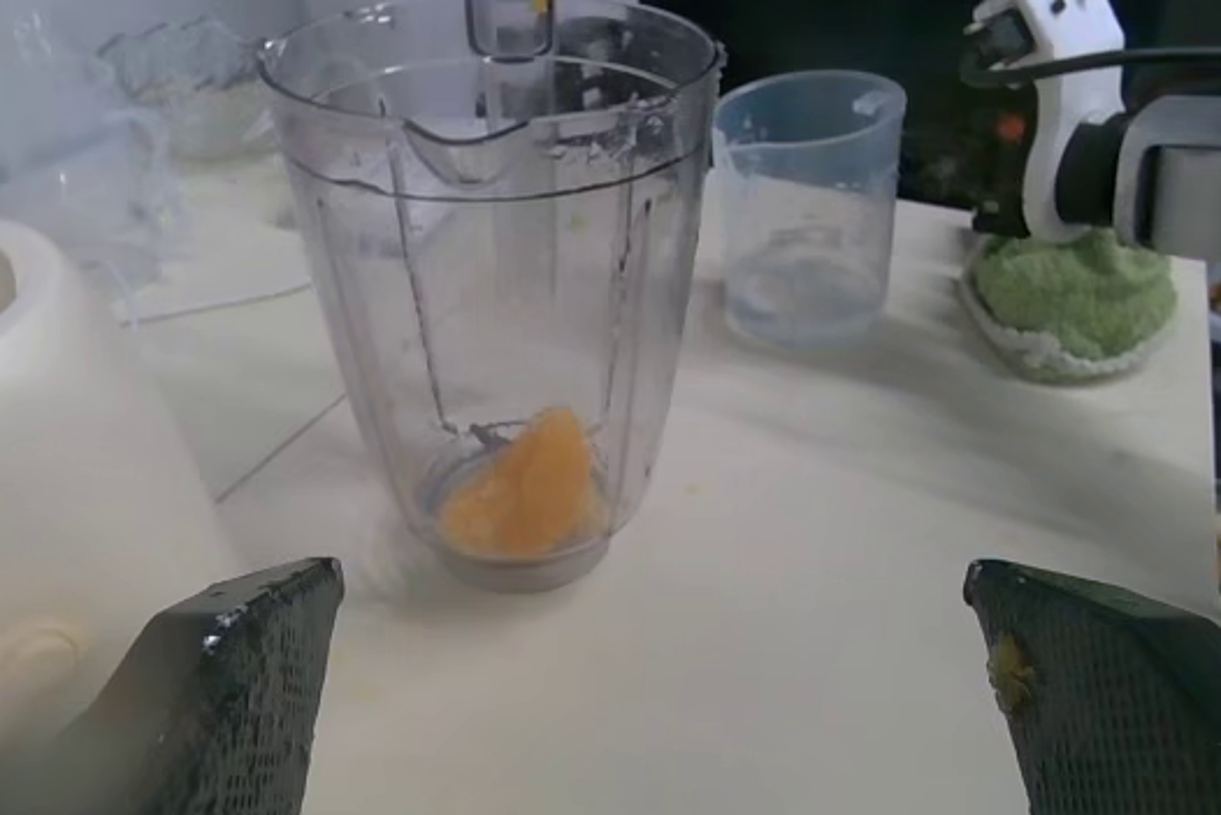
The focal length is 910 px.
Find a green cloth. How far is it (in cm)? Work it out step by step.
Position in the image: (1094, 293)
Opposite edges: (988, 248), (1162, 324)
Apparent size = √((1162 - 988)² + (324 - 248)²) = 190 px
Actual size ≈ 9.4 cm
Distance = focal length · actual size / apparent size = 910 · 9.4 / 190 = 45.0 cm
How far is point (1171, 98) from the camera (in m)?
0.36
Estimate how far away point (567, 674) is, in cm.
31.2
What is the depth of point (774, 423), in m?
0.42
